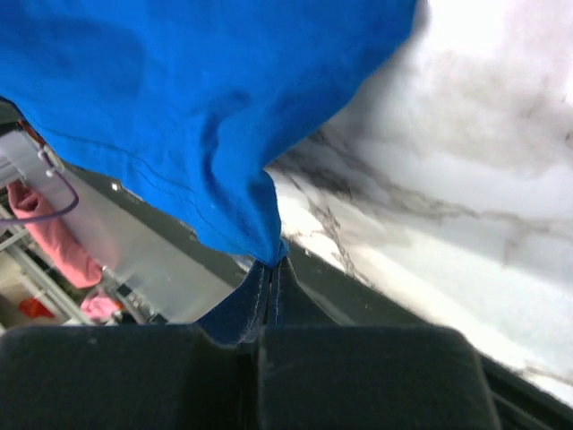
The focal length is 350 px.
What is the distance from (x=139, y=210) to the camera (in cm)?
37.0

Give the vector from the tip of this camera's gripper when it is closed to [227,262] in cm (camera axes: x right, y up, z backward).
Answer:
(-4.7, -2.0, -15.7)

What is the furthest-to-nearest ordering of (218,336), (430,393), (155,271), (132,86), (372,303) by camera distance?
(155,271) > (372,303) > (132,86) > (218,336) > (430,393)

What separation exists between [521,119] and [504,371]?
0.443ft

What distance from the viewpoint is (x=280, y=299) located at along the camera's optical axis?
0.096 m

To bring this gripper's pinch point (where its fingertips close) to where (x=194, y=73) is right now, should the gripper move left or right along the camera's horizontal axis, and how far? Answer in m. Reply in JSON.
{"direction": "left", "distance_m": 0.036}

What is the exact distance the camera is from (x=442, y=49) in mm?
99

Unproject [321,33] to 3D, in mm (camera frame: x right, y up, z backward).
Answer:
(11, 59, -112)

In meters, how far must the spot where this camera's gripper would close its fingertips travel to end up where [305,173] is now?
0.048

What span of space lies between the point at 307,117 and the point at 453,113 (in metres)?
0.047

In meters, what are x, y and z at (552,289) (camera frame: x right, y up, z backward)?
(0.096, -0.027, -0.127)

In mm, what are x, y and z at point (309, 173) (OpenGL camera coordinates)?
(10, 21, -168)

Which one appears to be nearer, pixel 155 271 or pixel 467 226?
pixel 467 226

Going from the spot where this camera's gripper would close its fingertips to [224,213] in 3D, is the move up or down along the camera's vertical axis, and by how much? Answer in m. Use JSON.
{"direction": "up", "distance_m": 0.021}

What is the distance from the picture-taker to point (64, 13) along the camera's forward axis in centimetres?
18.2

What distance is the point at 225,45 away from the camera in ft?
0.459

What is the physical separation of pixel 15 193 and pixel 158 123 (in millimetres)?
705

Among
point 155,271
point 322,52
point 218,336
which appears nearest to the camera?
point 218,336

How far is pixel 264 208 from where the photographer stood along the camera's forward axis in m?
0.132

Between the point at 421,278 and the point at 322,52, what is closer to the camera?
the point at 322,52

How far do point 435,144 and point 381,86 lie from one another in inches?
1.06

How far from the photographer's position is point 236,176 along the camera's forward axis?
0.133m

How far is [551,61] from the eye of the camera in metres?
0.086

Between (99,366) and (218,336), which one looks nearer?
(99,366)

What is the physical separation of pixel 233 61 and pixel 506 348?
17.7cm

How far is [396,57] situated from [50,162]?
52.0 centimetres

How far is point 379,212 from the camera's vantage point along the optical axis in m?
0.157
